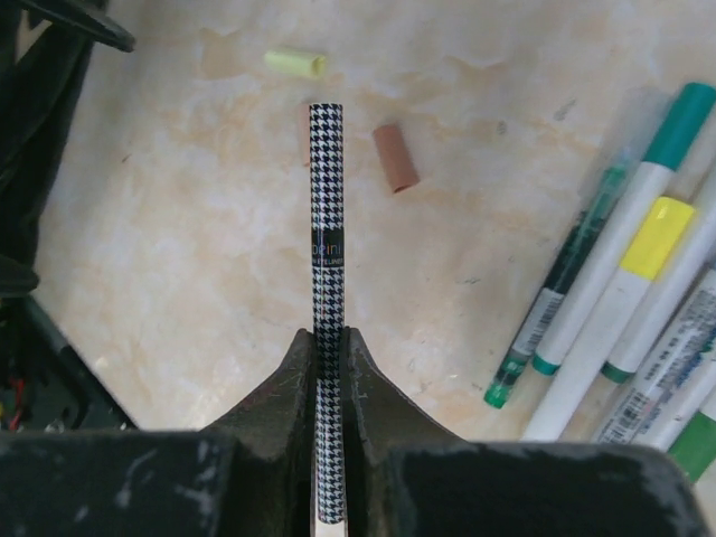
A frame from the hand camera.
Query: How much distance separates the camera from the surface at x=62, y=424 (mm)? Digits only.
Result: 356
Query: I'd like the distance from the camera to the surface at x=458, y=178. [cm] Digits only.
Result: 22.2
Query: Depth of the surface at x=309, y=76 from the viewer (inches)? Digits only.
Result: 9.7
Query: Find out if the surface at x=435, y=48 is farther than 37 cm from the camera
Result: Nope
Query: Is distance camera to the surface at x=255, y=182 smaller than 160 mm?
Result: Nope
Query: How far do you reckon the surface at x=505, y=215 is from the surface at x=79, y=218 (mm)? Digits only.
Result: 294
